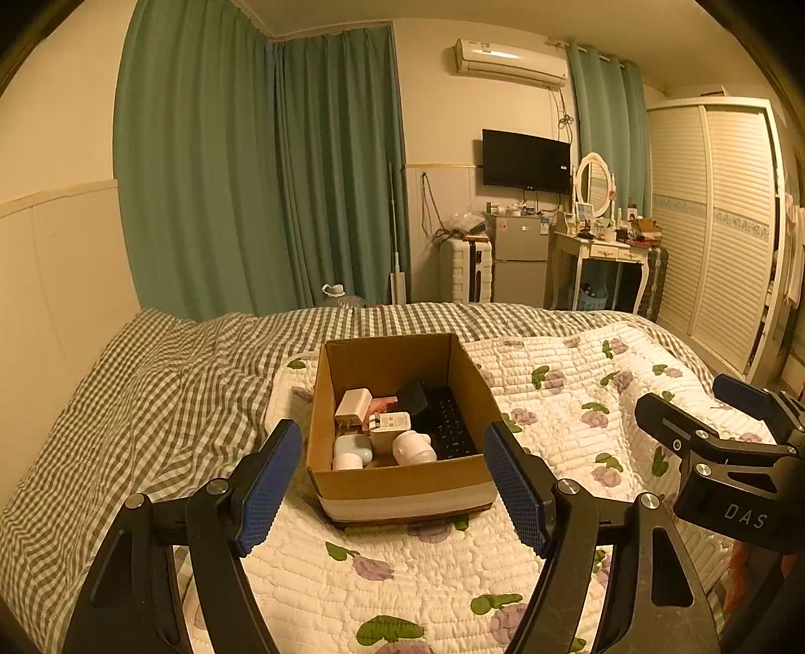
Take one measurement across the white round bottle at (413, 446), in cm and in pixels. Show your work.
Physical size ≈ 4.4 cm
Edge pixels: (392, 450), (430, 444)
Size in pixels = √((430 - 392)² + (450 - 444)²) = 38 px
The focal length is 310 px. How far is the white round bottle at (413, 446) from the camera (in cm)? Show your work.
Distance from the camera = focal length × physical size / size in pixels = 310 × 4.4 / 38 = 35.9 cm
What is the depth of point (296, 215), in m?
2.122
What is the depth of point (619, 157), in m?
1.678
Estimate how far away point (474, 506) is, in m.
0.286
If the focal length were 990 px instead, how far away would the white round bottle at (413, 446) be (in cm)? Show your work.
Distance from the camera = focal length × physical size / size in pixels = 990 × 4.4 / 38 = 114.6 cm
